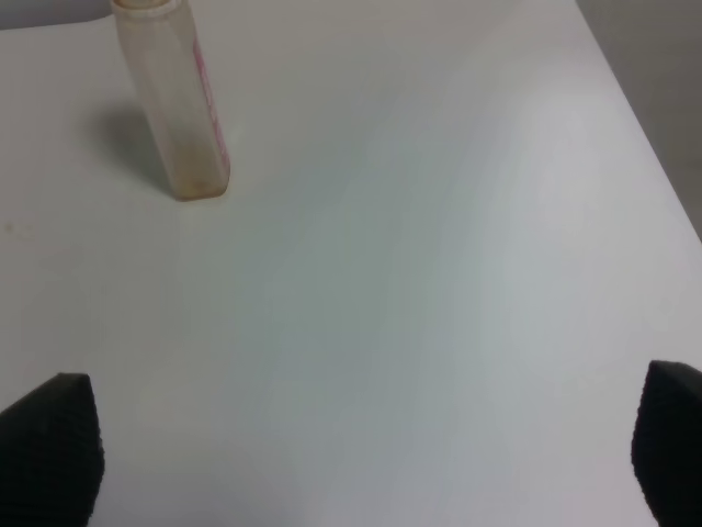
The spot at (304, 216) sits 45 cm from the camera.
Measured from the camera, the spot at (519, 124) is 51 cm away.
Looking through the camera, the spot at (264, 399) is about 37 cm away.
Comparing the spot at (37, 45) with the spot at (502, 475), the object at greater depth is the spot at (37, 45).
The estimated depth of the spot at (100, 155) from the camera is 50 cm.
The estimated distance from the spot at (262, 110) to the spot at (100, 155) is 13 cm.
